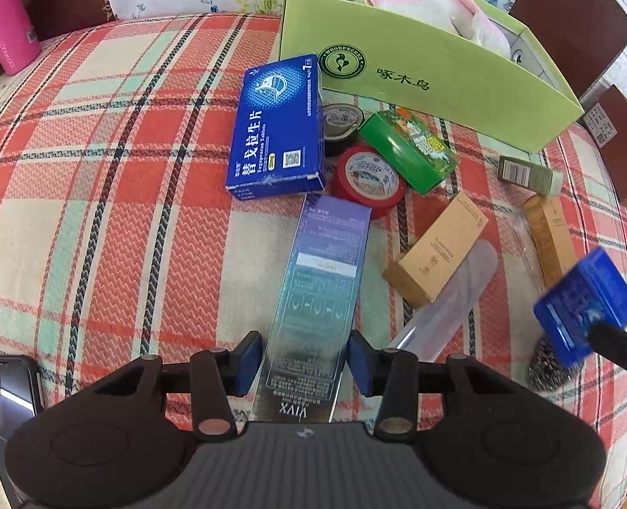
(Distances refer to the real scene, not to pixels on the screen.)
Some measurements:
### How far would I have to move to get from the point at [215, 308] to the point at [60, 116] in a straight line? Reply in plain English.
Somewhere around 9.1 in.

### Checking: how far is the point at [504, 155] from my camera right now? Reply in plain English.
I'd estimate 9.9 in.

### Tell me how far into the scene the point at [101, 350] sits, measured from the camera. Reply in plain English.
That's 5.6 in.

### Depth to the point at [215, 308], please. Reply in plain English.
Its depth is about 6.4 in.

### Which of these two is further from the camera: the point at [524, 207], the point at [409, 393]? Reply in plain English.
The point at [524, 207] sits farther back.

